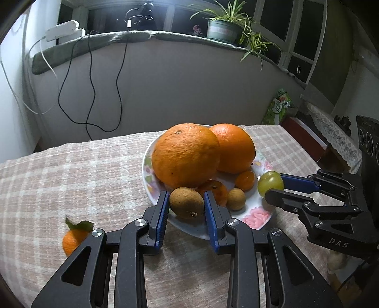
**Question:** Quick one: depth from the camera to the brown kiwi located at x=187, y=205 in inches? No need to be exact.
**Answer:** The brown kiwi located at x=187, y=205 appears at a camera distance of 4 inches.

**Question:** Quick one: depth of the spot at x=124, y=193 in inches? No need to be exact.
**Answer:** The spot at x=124, y=193 appears at a camera distance of 6 inches.

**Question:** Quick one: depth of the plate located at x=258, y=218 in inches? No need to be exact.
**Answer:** The plate located at x=258, y=218 appears at a camera distance of 5 inches.

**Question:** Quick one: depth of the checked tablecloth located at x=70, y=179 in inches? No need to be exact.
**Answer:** The checked tablecloth located at x=70, y=179 appears at a camera distance of 6 inches.

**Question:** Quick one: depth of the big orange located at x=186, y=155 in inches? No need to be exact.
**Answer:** The big orange located at x=186, y=155 appears at a camera distance of 5 inches.

